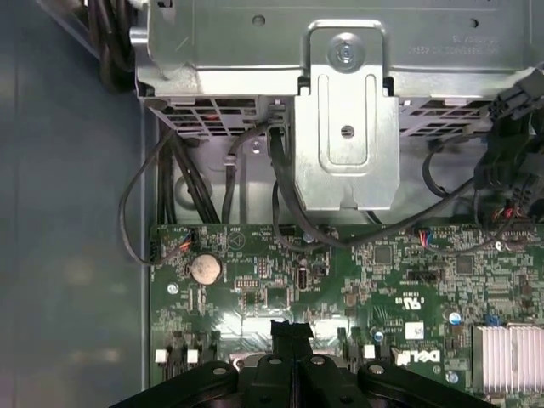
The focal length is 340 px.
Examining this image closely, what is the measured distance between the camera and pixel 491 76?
160mm

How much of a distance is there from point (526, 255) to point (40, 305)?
29.5 cm

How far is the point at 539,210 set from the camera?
0.795ft

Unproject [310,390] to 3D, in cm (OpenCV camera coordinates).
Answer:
(1.2, 5.5, 10.1)

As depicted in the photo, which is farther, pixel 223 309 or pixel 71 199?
pixel 223 309

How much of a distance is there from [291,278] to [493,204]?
0.505ft

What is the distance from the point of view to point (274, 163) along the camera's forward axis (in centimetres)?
16.7

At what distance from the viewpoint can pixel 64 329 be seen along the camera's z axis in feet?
0.472

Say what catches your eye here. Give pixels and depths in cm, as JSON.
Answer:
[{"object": "finned heat sink", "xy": [508, 348], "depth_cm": 22.9}, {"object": "green board", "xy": [382, 280], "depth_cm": 23.8}, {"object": "metal bracket", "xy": [348, 127], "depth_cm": 15.7}]

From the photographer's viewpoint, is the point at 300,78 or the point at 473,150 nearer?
the point at 300,78

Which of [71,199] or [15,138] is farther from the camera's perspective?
[71,199]

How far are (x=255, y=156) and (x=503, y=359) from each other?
0.738ft

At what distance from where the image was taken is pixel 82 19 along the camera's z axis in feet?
0.491

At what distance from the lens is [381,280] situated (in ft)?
0.782

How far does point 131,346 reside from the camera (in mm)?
212

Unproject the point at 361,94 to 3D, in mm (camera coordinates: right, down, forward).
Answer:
(42, -53, 156)

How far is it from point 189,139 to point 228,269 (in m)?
0.098

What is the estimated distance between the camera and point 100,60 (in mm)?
158
